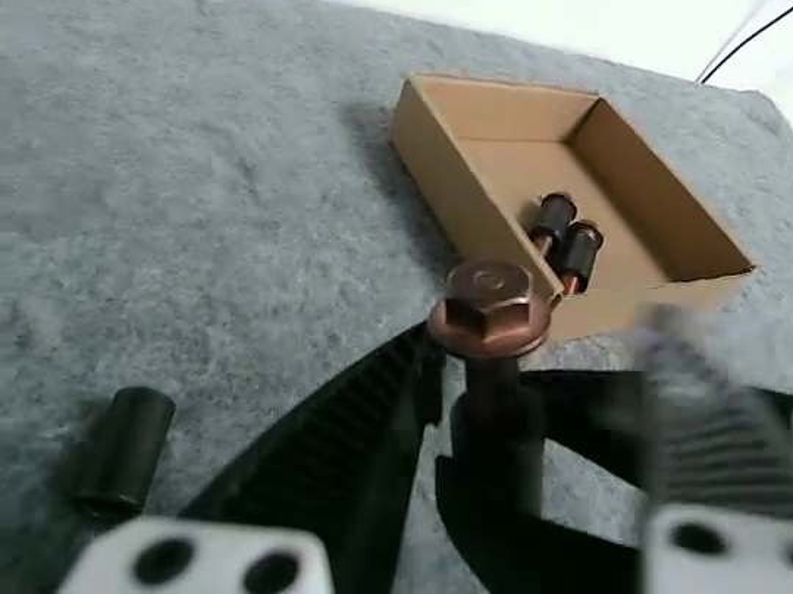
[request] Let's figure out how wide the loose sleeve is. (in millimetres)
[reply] 18 millimeters
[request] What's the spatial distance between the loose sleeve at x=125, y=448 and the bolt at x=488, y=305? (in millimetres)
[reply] 132 millimeters
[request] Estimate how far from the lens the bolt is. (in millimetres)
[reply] 102 millimeters
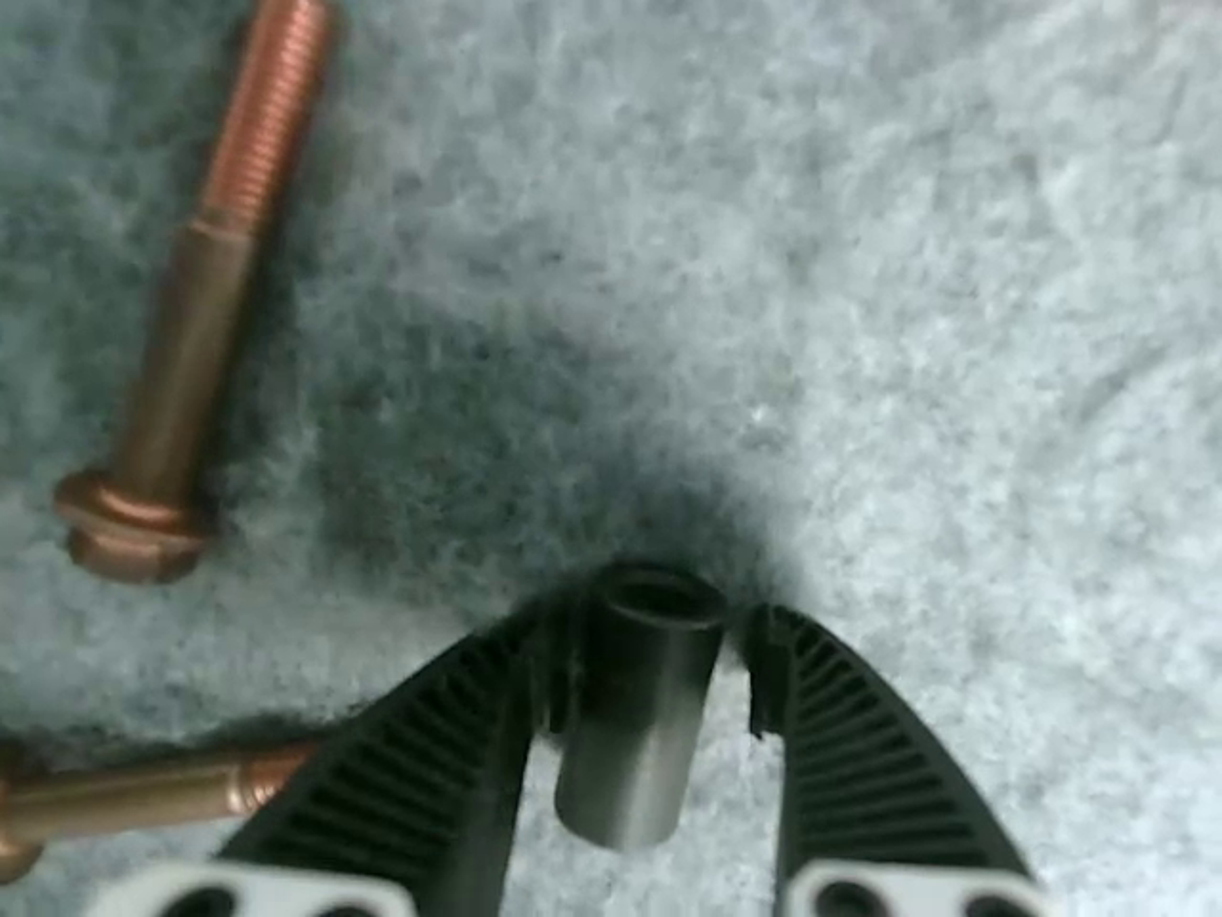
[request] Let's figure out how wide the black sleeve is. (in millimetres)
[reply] 16 millimeters
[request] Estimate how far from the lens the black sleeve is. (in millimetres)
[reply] 105 millimeters
